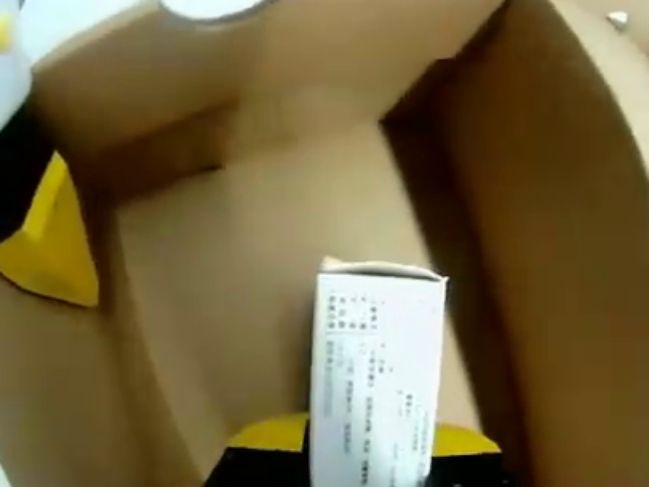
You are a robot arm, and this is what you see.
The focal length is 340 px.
Q: how far behind the spot at pixel column 579, row 229, depth-wise, is the box floor near column 246, row 278 (centimetres)? Digits only.
A: 5.7
Q: What's the distance to the spot at pixel column 93, row 382 from the camera position (centimetres)? Digits only.
A: 8.0
Q: How much distance separates the camera from the spot at pixel column 106, row 240 (centimetres)? Digits only.
A: 11.7
Q: Estimate the camera's range to the spot at pixel column 392, row 74. In centimetres, please. Digits only.
A: 10.0
Q: The box floor near column 246, row 278 to the spot at pixel column 579, row 229, how far (centimetres)? Digits only.
A: 11.6
Q: The spot at pixel column 163, row 388 nearer to the lens than the spot at pixel column 494, row 459?
A: No.
Q: How much distance separates the camera from the spot at pixel column 418, row 11 (centimetres)? Digits only.
A: 7.0
